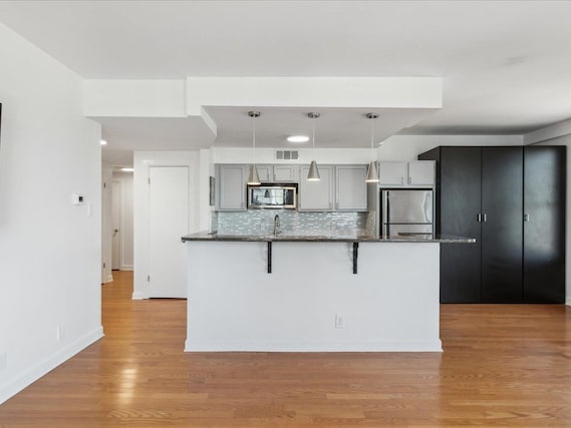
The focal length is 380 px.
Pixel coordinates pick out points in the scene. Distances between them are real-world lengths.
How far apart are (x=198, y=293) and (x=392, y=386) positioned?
1806 mm

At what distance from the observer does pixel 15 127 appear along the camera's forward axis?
8.55 ft

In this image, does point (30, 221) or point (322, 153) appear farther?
point (322, 153)

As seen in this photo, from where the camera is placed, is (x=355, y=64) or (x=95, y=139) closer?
(x=355, y=64)

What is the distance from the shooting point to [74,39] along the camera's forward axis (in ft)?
8.74

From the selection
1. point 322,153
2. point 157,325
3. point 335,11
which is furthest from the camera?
point 322,153

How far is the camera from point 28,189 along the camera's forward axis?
2.73m

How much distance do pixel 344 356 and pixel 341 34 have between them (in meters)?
2.57

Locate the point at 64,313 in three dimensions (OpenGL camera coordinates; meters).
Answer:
(-1.85, -0.83, -3.19)

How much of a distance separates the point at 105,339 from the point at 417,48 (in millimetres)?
3774

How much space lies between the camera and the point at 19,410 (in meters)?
2.38

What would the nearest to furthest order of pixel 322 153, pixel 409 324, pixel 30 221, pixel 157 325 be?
pixel 30 221
pixel 409 324
pixel 157 325
pixel 322 153

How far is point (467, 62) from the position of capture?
3.09m

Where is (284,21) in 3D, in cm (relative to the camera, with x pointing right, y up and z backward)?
(-1, 121, -241)

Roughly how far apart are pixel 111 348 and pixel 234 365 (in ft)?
4.03

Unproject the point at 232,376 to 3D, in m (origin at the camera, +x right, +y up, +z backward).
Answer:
(-0.40, -1.23, -2.91)

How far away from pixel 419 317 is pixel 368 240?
887 mm

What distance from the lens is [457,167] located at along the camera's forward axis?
5.38 m

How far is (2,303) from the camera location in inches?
97.6

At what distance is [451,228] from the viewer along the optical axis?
17.7ft

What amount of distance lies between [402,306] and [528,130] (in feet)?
12.9

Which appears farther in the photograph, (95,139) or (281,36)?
(95,139)

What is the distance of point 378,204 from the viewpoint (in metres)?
5.50
